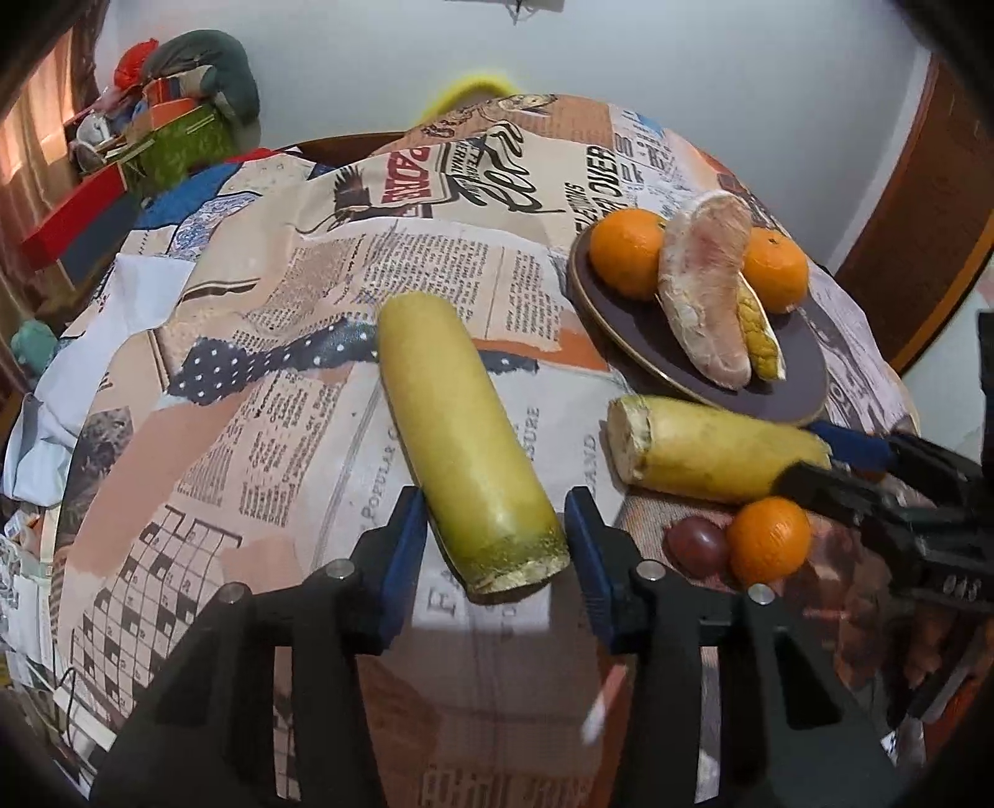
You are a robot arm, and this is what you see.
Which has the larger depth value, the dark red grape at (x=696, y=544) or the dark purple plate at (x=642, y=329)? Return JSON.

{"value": "dark purple plate"}

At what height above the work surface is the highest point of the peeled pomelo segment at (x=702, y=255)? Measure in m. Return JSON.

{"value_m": 0.080}

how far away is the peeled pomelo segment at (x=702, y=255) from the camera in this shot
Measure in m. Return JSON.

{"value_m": 0.157}

